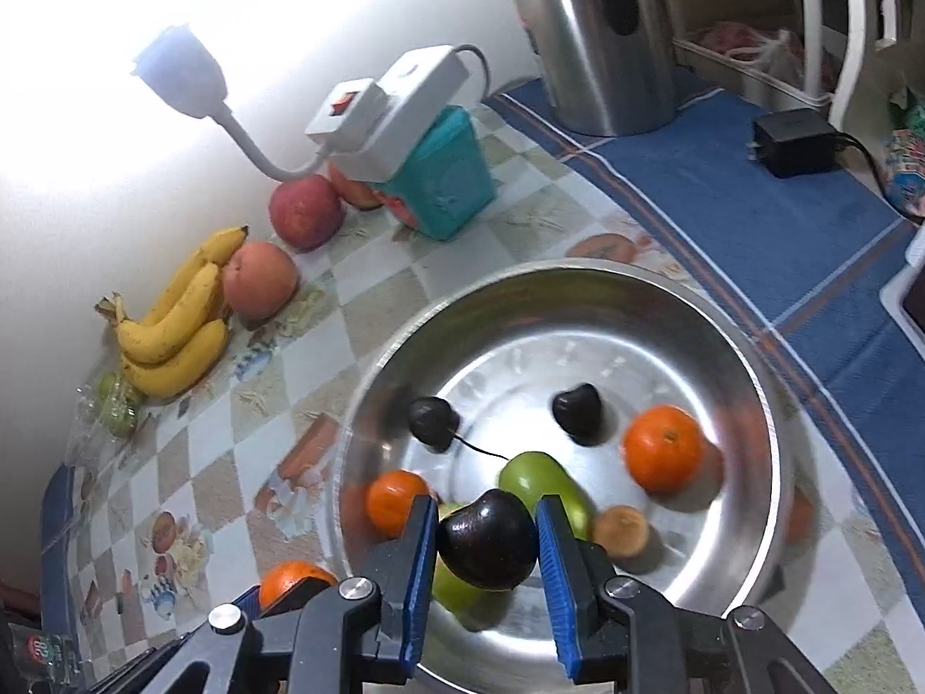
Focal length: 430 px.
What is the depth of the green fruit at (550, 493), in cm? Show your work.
Actual size ≈ 4.6 cm
Edge pixels: (511, 459), (589, 526)
Size in the image = √((589 - 511)² + (526 - 459)²) = 103 px
Distance from the camera = focal length × actual size / size in the image = 430 × 4.6 / 103 = 19.2 cm
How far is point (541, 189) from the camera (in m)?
0.306
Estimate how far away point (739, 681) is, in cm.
5.1
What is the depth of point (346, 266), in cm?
34.7
